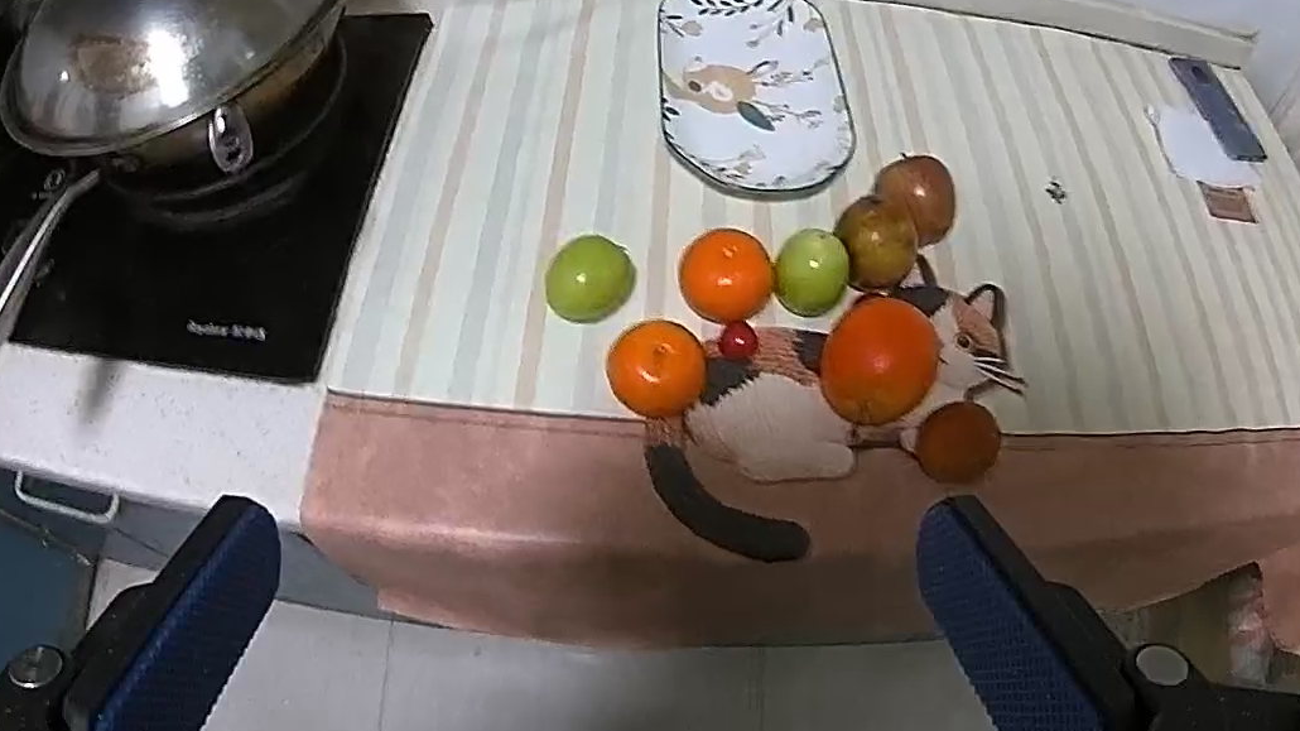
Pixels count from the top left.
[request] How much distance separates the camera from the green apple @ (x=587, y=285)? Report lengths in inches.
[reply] 20.1 in
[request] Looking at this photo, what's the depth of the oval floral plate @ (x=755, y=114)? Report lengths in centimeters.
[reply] 63.1 cm
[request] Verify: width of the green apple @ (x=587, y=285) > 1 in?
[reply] Yes
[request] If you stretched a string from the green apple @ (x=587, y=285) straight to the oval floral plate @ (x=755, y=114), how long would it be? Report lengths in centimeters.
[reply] 23.3 cm
